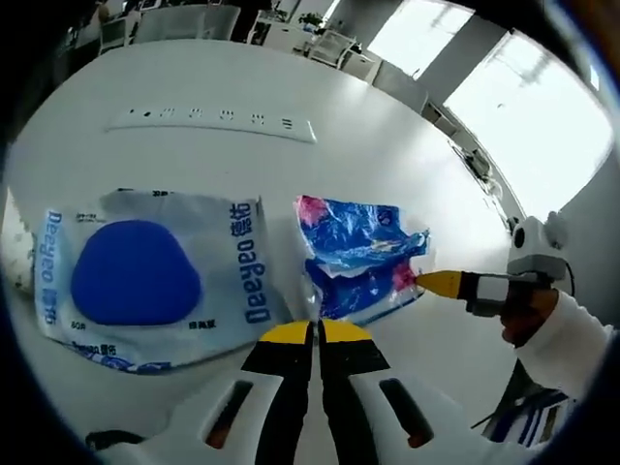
Input: Taking 200 mm as the threshold, is the spot at pixel (373, 142) beyond it from the camera?
Output: Yes.
Input: What's the spatial distance between the spot at pixel (442, 342) and the spot at pixel (383, 259)?
Output: 151 mm.
Input: Looking at this photo, what's the depth of the spot at pixel (352, 352)?
Output: 77 mm.
Input: Estimate depth: the spot at pixel (183, 249).
Output: 116 mm.
Input: I'd like to know how much farther the spot at pixel (354, 146) is than the spot at pixel (383, 259) from where the camera is.
Output: 138 mm.
Input: The spot at pixel (449, 351) to the spot at pixel (373, 142), how far?
Output: 361 mm.
Input: Tell me how far into the scene the spot at pixel (449, 351) sits, measured from the camera.
Output: 185 mm.
